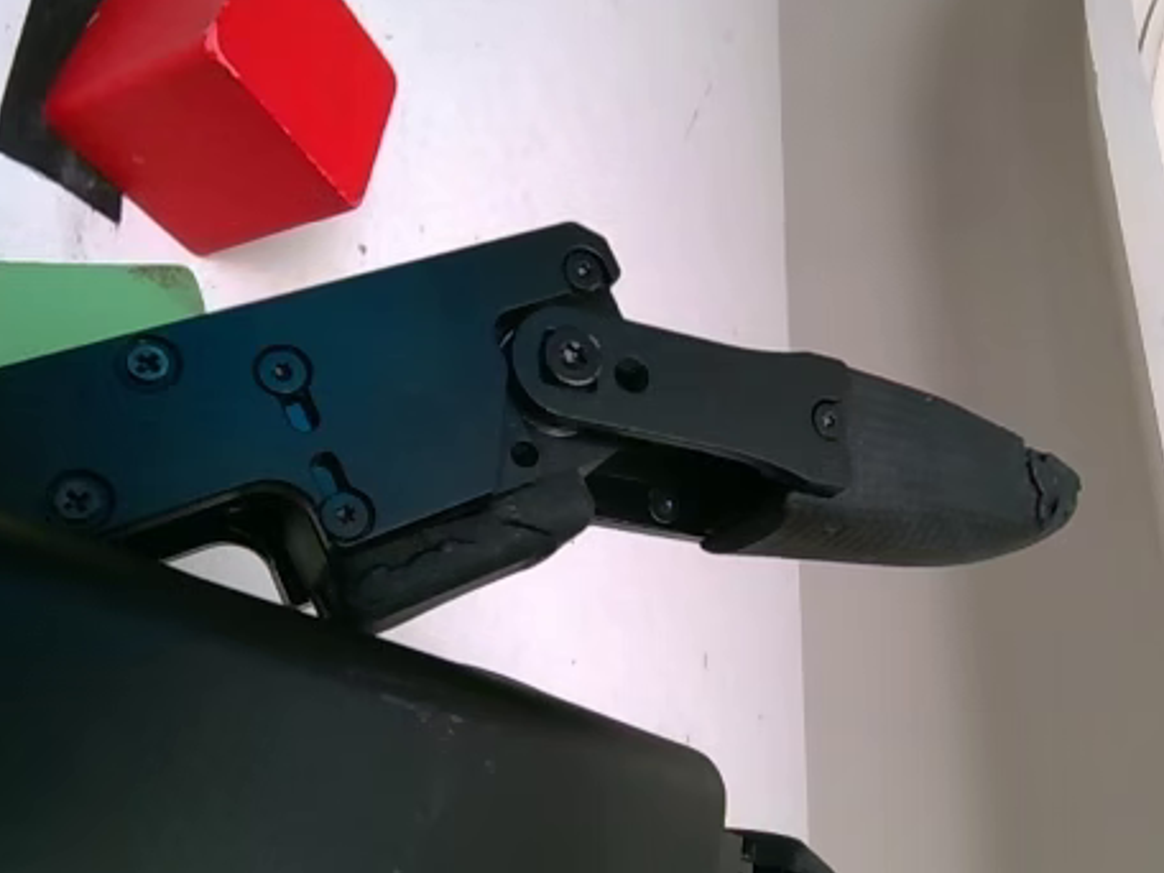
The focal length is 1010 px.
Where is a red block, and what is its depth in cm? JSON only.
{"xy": [223, 88], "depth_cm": 19.8}
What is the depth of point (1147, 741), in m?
0.662
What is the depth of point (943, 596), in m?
0.721
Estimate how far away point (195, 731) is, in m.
0.060
